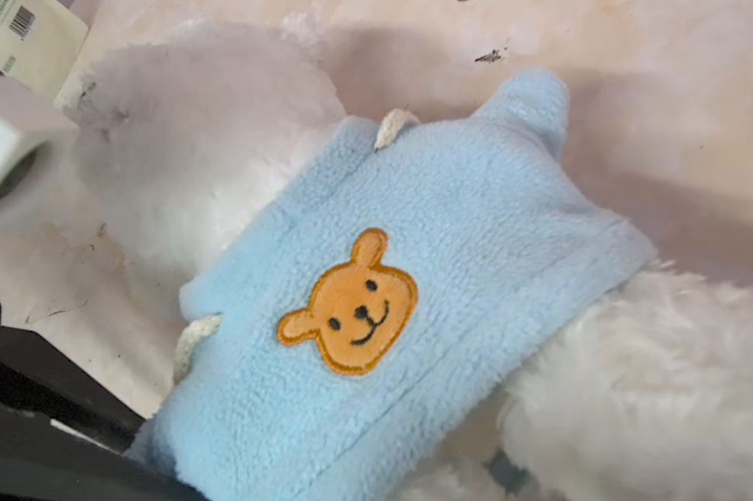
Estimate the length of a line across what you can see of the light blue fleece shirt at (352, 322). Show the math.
Physical size ≈ 15.8 cm
Edge pixels: (182, 479), (566, 127)
Size in pixels = √((566 - 182)² + (479 - 127)²) = 521 px
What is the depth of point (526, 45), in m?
0.257
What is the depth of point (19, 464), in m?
0.128
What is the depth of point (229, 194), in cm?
17.4
